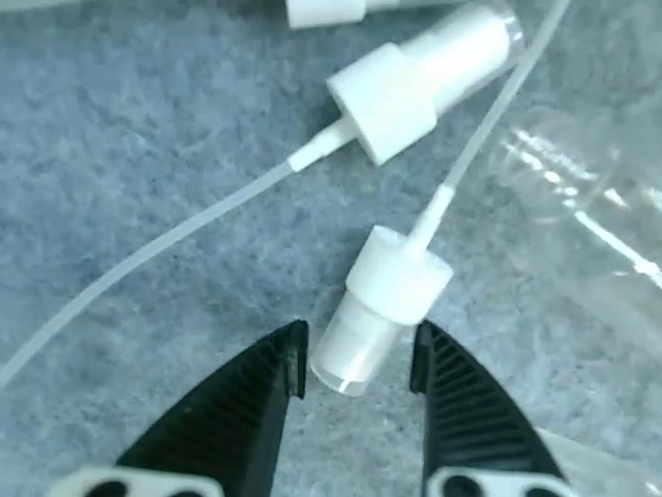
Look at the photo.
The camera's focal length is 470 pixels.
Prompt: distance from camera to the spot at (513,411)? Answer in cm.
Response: Roughly 9.2 cm.

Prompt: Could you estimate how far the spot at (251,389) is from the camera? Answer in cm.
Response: 9.9 cm, roughly.

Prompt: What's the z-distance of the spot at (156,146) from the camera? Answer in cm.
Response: About 12.4 cm from the camera.

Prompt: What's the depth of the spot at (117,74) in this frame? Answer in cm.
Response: Around 12.0 cm.

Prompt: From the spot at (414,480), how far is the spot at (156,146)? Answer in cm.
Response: approx 12.5 cm

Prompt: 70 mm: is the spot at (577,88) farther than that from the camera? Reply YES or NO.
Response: YES.

